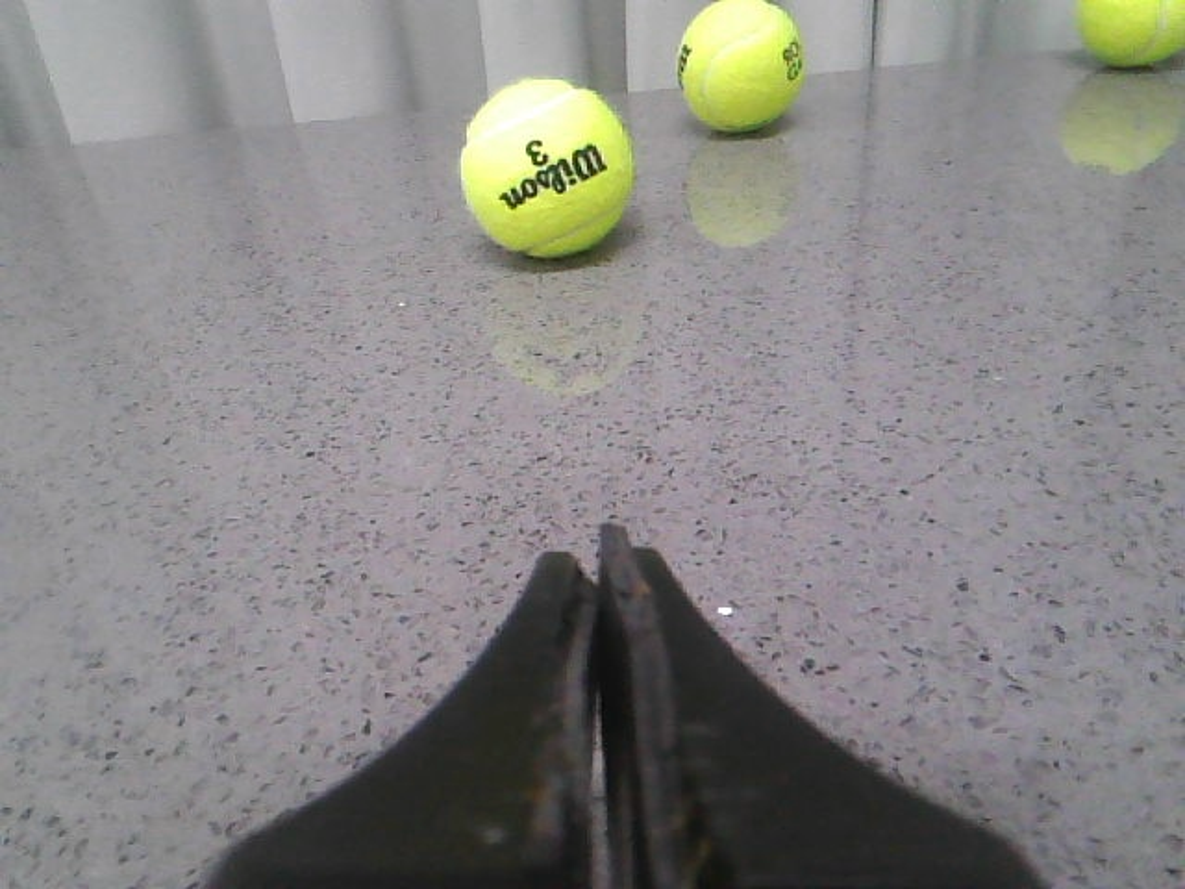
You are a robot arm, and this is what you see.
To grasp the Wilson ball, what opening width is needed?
65 mm
